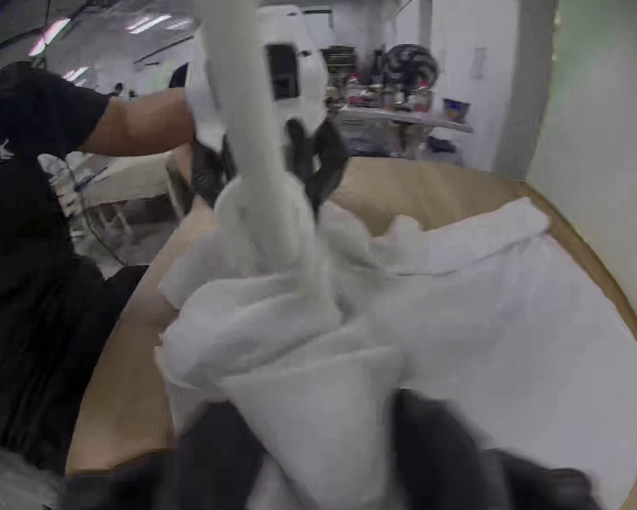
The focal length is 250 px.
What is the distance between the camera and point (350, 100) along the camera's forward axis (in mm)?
1059

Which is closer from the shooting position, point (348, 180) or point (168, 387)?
point (168, 387)

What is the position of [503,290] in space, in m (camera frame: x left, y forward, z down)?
(-0.186, 0.205, 0.031)

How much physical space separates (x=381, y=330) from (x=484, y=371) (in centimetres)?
9.1

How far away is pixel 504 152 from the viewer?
128.3cm

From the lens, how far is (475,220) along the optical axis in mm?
301

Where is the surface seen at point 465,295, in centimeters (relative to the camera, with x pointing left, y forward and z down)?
(-13.9, 20.6, 3.5)

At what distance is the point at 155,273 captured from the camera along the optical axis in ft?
0.94

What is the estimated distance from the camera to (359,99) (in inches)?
41.79

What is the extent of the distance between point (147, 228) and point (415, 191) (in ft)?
7.24

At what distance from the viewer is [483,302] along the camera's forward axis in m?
0.20

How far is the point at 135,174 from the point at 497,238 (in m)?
2.07

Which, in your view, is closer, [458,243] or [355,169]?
[458,243]

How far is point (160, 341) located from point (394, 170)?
18.36 inches

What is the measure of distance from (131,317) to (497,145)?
1.94m

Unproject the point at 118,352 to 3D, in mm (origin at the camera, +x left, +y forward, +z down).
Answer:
(217, 199, 96)

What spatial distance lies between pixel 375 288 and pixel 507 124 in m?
1.73

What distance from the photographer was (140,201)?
7.416ft

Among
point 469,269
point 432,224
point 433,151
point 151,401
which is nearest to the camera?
point 151,401

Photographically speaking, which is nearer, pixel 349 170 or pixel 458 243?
pixel 458 243

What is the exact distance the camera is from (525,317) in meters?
0.18

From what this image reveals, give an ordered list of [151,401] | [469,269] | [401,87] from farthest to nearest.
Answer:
1. [401,87]
2. [469,269]
3. [151,401]

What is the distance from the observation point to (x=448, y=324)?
0.606 feet
